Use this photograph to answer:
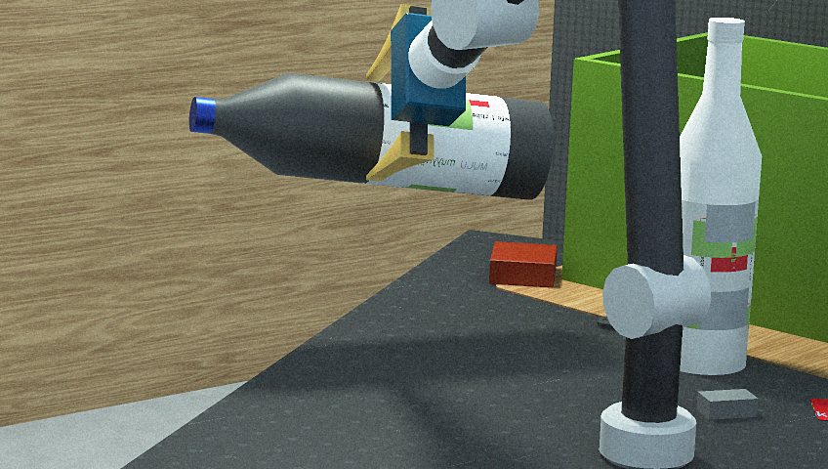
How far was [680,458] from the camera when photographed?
65.13 inches

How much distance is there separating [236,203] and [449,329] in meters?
2.719

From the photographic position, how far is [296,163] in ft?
6.113

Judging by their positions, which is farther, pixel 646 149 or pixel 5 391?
pixel 5 391

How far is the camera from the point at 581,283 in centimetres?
214.9

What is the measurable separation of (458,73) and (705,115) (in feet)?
0.849

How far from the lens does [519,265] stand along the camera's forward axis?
2.130m

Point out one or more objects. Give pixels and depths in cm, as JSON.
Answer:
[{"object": "box", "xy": [522, 264], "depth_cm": 213.0}, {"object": "block", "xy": [726, 404], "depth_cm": 177.5}]

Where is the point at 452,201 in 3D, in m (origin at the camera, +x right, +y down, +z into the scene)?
(0.088, -0.075, 5.030)

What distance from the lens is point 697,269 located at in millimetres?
1649

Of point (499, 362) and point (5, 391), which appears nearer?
point (499, 362)

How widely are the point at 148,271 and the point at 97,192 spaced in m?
0.218

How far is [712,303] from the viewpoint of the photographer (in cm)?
187.3

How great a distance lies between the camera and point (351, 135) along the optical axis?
186.1 centimetres

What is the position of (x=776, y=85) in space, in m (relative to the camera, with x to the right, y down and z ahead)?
(0.373, -0.153, 2.259)

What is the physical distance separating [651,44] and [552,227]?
42.03 inches

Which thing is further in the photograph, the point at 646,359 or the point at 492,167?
the point at 492,167

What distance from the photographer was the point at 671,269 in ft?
5.351
